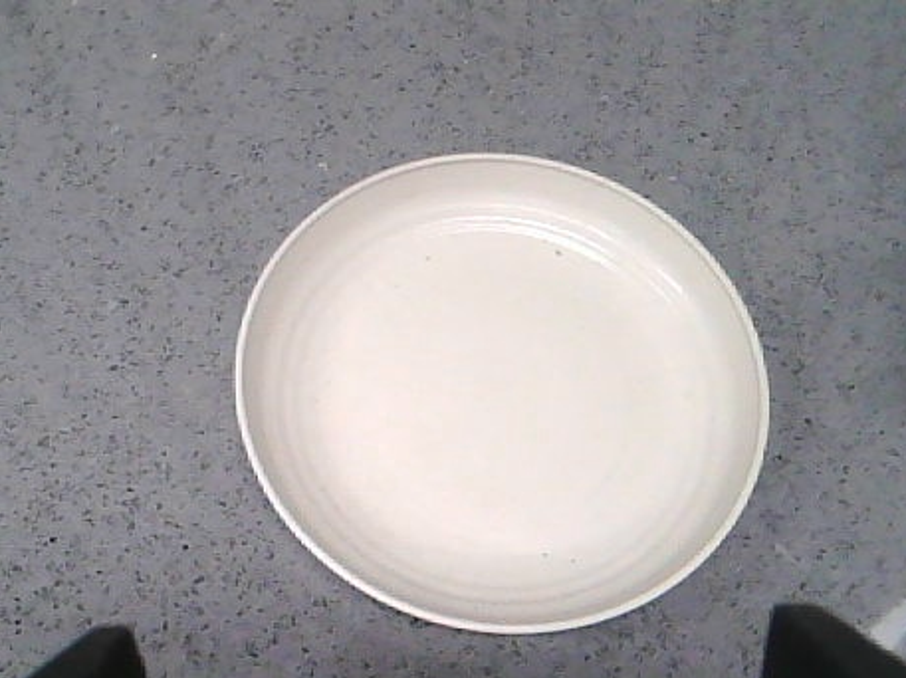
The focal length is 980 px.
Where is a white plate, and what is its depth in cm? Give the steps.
Pixel: (504, 387)
Opposite edges: (236, 394), (768, 394)
Span in the image = 768 − 236 = 532 px
Real span ≈ 19.4 cm
Depth = focal length × real span / span in the image = 980 × 19.4 / 532 = 35.7 cm
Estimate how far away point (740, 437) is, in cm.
36.1
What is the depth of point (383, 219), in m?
0.394
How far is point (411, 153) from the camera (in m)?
0.429
